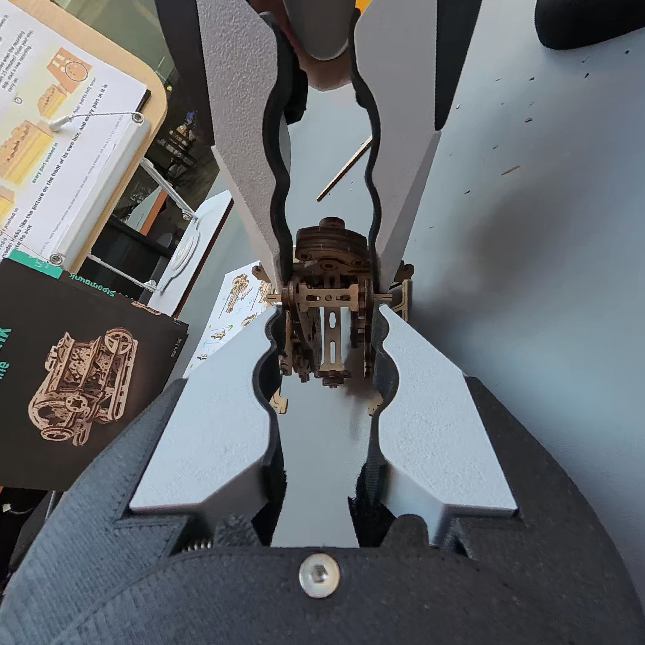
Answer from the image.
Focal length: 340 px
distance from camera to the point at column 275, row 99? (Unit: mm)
About 121 millimetres.
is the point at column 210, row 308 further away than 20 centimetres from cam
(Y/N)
Y.
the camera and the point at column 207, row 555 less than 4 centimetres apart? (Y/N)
N.
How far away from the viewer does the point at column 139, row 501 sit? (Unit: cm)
About 6.3 centimetres.
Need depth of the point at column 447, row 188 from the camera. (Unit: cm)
About 19.9 centimetres.
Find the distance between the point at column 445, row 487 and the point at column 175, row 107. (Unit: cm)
About 550.1 centimetres.
